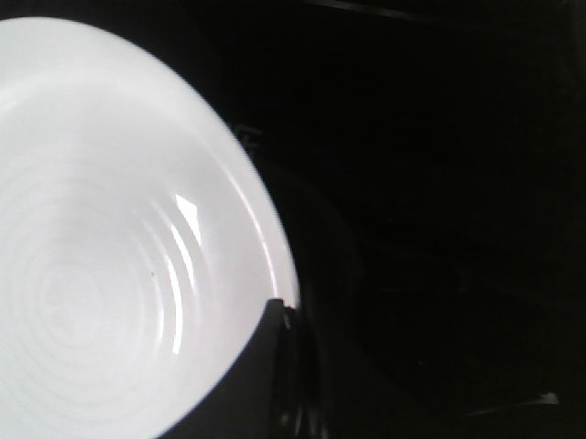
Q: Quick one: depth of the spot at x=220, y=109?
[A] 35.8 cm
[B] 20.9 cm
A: [B]
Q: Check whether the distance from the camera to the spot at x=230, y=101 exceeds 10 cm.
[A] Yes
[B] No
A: [A]
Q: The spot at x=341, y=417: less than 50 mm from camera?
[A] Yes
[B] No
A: [B]
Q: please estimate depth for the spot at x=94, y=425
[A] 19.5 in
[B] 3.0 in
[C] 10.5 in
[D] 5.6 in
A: [D]
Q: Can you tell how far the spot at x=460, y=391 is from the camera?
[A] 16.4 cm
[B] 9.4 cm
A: [A]
